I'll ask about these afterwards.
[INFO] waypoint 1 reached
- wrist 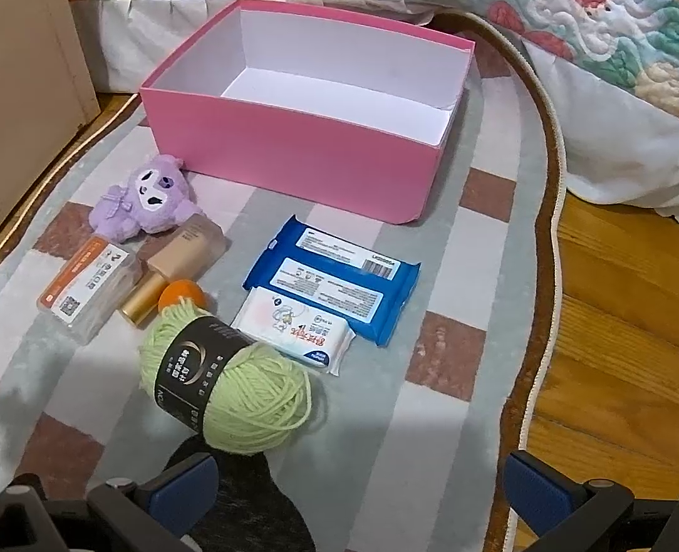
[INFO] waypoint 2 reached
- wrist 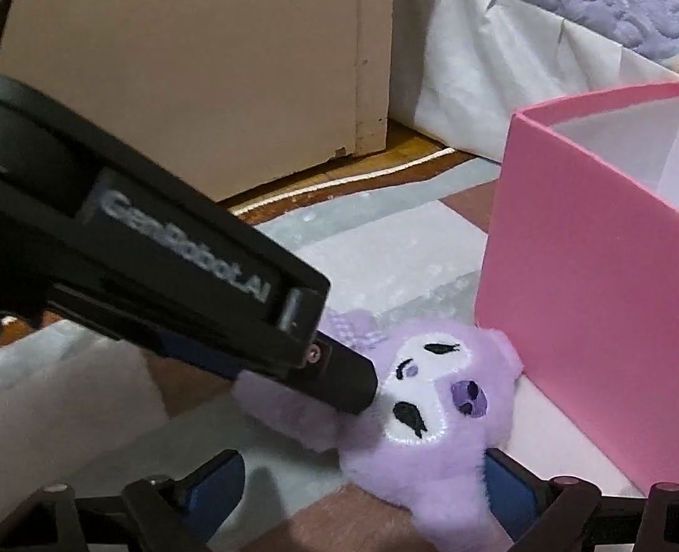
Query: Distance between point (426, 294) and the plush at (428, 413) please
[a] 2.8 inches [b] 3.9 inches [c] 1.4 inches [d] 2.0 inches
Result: [b]
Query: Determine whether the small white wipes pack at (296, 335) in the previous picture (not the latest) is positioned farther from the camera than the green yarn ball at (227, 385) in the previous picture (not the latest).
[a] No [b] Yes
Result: [b]
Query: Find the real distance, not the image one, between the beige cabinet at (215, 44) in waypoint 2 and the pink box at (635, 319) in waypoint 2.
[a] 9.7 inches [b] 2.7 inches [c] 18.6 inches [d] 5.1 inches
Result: [a]
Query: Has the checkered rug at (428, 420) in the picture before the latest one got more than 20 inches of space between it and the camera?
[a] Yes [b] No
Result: [b]
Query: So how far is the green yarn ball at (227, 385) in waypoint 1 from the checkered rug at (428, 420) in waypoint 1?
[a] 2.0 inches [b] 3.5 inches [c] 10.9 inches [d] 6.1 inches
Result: [d]
